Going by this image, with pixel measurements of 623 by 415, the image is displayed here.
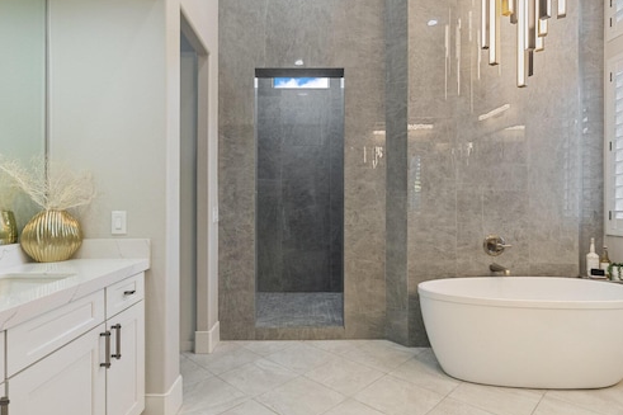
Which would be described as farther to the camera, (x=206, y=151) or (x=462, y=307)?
(x=206, y=151)

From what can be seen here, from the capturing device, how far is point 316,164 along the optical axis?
4631 millimetres

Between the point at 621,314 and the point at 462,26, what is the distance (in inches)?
94.1

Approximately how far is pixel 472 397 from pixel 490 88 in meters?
2.39

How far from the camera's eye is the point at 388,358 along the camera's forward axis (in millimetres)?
2854

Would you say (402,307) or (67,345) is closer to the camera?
(67,345)

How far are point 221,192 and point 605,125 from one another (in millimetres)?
3322

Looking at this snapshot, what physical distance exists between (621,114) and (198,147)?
3.42m

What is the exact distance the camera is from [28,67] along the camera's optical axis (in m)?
1.85

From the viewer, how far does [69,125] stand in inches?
76.5

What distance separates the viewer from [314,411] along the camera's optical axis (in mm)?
2091

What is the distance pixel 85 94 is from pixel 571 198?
3668 mm

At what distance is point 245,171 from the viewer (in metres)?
3.18

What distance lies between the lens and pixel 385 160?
129 inches

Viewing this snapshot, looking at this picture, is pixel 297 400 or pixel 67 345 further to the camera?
pixel 297 400

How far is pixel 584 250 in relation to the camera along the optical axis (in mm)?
3295

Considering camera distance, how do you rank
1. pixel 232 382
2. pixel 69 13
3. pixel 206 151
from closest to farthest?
pixel 69 13 → pixel 232 382 → pixel 206 151

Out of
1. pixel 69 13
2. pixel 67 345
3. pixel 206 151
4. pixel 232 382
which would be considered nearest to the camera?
pixel 67 345

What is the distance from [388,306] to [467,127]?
166 centimetres

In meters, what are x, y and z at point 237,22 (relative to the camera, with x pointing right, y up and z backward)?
(-0.65, 1.61, -3.18)

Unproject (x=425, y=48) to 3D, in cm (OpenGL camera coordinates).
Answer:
(94, 132, -311)

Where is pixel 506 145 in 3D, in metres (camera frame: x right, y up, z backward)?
(1.64, 0.52, -3.19)

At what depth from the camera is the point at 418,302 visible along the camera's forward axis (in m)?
3.09
